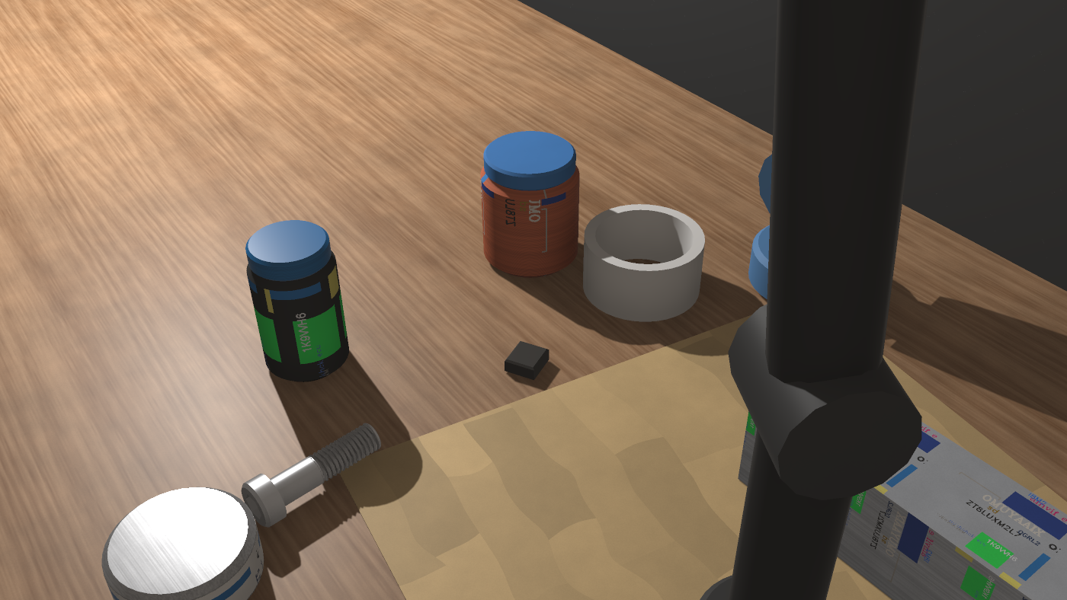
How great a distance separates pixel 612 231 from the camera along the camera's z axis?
33.28 inches

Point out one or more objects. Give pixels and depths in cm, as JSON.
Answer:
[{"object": "block", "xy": [527, 360], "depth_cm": 74.9}, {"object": "can", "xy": [185, 549], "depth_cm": 58.6}]

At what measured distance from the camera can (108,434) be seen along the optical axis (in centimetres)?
70.9

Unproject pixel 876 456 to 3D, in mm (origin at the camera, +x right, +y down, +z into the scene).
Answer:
(139, 63, 422)

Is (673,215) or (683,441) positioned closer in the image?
(683,441)

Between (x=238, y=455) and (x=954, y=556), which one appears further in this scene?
(x=238, y=455)

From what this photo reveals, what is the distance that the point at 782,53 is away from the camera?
13.44 inches

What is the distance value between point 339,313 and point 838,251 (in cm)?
44.1

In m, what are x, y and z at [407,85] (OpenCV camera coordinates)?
(-0.137, -0.233, 1.136)

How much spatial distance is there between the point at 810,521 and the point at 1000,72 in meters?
0.62

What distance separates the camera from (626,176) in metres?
0.98

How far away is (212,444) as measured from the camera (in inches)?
27.59

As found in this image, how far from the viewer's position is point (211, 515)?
0.61 metres

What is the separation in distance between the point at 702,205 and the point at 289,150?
40.4 cm

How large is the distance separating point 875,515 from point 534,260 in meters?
0.35

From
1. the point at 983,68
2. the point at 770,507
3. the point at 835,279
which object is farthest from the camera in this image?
the point at 983,68

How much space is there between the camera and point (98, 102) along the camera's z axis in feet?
3.64

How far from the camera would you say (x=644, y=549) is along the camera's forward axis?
2.055ft
